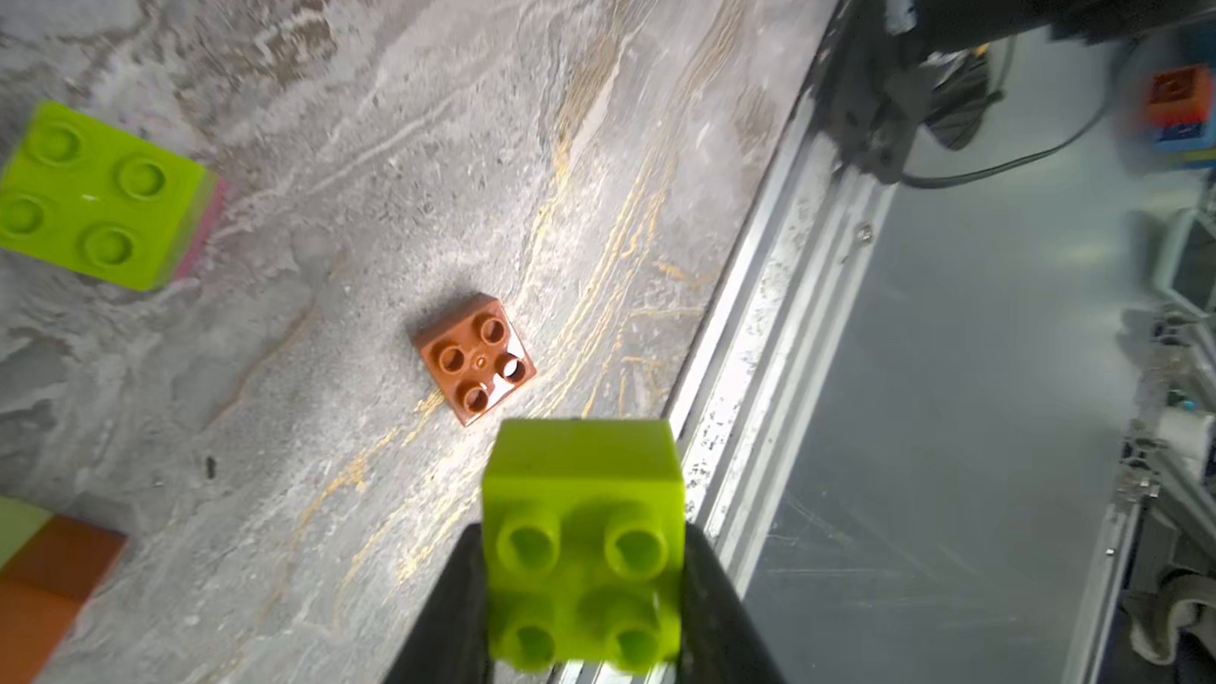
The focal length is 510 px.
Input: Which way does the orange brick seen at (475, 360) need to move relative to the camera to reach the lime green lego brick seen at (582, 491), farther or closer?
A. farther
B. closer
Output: B.
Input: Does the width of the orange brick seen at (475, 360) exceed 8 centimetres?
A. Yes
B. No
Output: B.
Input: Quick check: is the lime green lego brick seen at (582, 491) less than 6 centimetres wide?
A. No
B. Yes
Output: B.
